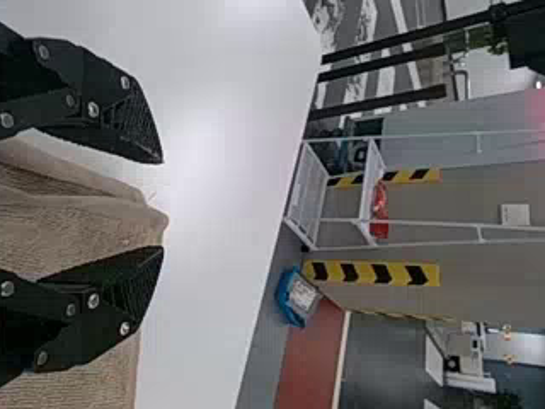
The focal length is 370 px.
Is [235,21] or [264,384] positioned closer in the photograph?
[235,21]

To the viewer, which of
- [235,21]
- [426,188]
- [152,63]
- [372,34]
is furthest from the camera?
[372,34]

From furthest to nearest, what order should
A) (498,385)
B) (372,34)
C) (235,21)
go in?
(498,385) → (372,34) → (235,21)

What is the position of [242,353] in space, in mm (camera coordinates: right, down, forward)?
(-34, 172, 429)

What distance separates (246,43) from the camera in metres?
0.472

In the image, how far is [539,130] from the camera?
184.1cm

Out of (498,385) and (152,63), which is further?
(498,385)

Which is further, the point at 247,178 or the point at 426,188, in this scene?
the point at 426,188

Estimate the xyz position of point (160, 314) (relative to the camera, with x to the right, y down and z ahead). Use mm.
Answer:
(-100, 99, 338)

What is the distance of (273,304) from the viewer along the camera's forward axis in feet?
6.738

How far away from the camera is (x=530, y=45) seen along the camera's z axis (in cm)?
151.5

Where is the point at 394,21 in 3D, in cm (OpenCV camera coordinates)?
(158.6, -238.7, 470.5)

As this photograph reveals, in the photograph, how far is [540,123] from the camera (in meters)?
1.994

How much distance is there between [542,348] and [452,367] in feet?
14.608

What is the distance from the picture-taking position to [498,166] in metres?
2.002

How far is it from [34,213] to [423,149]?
2.318 m

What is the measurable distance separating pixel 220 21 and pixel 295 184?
1683 mm

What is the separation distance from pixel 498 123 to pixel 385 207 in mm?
870

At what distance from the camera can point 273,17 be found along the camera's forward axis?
532 mm

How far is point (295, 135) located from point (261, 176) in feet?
0.386

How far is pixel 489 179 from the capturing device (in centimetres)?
198.3

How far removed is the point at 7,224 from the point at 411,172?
2.272 meters

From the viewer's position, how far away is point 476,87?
813.8 centimetres
